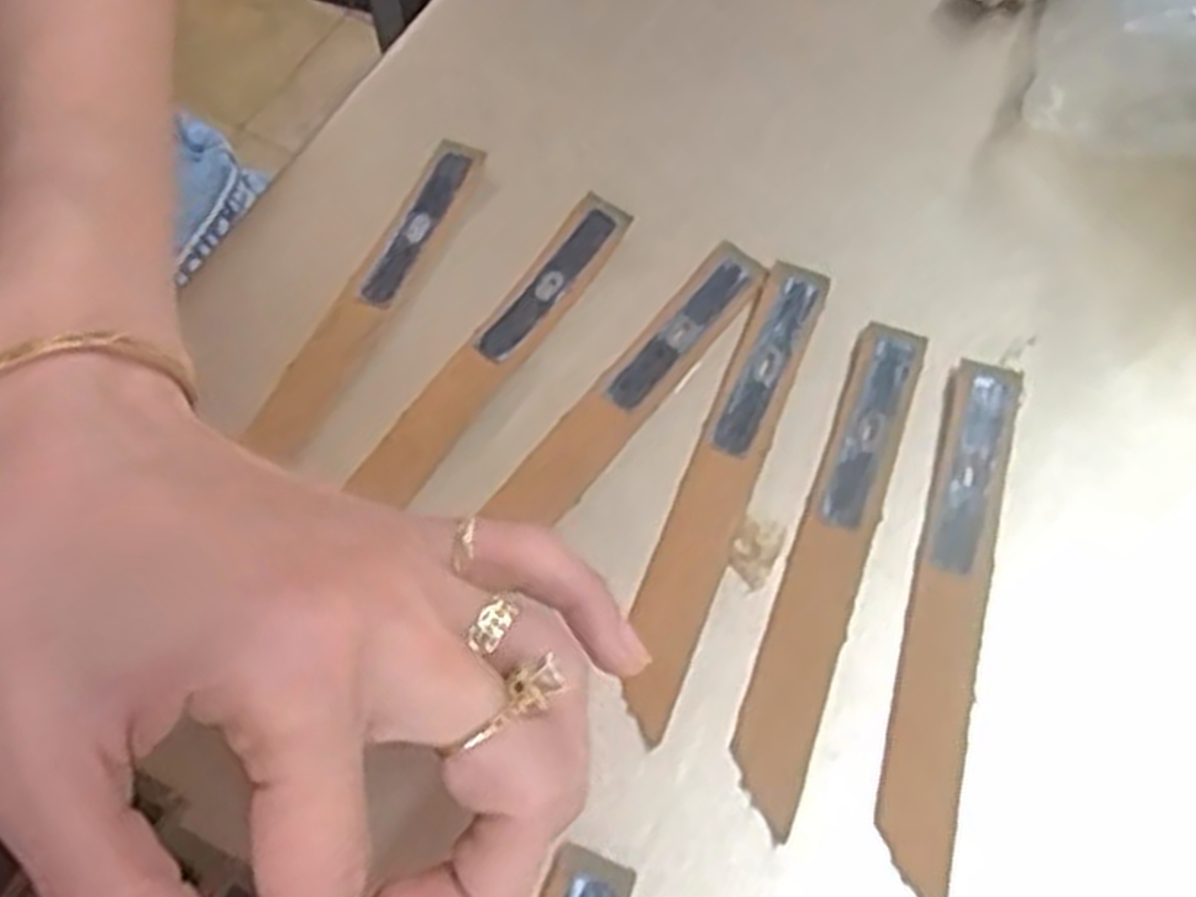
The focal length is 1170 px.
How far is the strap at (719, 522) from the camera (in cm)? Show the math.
Opposite edges: (801, 269), (630, 715)
True span ≈ 11.8 cm
Span in the image = √((801 - 630)² + (715 - 269)²) = 478 px
Depth = focal length × true span / span in the image = 1170 × 11.8 / 478 = 28.9 cm
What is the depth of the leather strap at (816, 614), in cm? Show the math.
Opposite edges: (890, 329), (754, 808)
True span ≈ 11.8 cm
Span in the image = √((890 - 754)² + (808 - 329)²) = 498 px
Depth = focal length × true span / span in the image = 1170 × 11.8 / 498 = 27.7 cm
